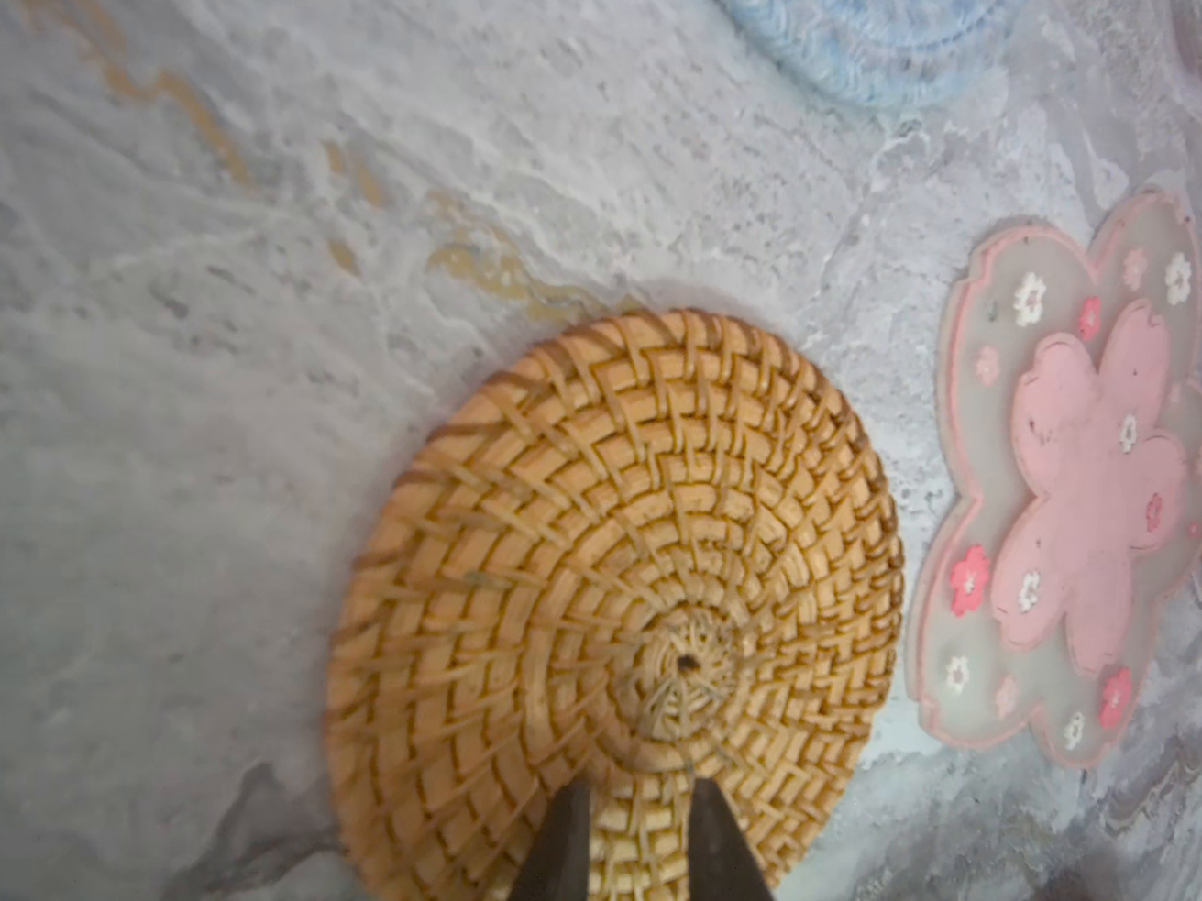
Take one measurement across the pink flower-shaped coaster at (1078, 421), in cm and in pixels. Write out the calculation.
True span: about 13.5 cm
Edges: (1047, 751), (1096, 236)
Span in pixels = sqrt((1096 - 1047)^2 + (751 - 236)^2) = 517 px
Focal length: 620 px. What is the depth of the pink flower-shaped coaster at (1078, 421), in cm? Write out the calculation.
Distance = focal length * true span / span in pixels = 620 * 13.5 / 517 = 16.2 cm
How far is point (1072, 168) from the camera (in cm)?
15.3
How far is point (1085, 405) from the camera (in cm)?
16.4
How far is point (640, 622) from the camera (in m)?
0.10
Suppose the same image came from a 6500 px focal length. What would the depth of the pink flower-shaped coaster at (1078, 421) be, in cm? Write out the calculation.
Distance = focal length * true span / span in pixels = 6500 * 13.5 / 517 = 169.7 cm
